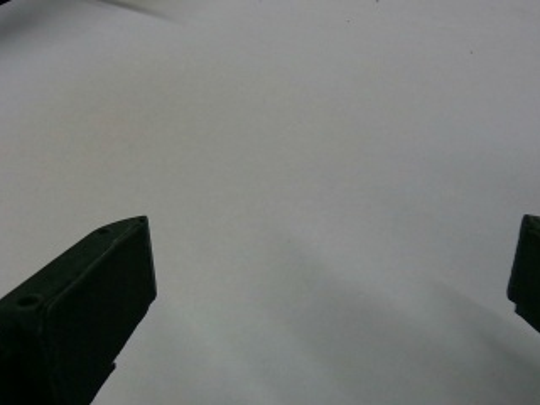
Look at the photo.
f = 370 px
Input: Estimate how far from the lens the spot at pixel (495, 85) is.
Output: 17.3 centimeters
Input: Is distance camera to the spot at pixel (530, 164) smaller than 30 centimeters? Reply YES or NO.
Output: YES
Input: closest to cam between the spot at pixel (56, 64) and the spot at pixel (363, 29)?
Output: the spot at pixel (363, 29)
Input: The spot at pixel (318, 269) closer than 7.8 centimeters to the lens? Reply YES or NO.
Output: NO
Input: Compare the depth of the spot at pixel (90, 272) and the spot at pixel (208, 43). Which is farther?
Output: the spot at pixel (208, 43)
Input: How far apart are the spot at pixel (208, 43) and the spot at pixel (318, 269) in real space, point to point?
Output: 21.7 centimeters
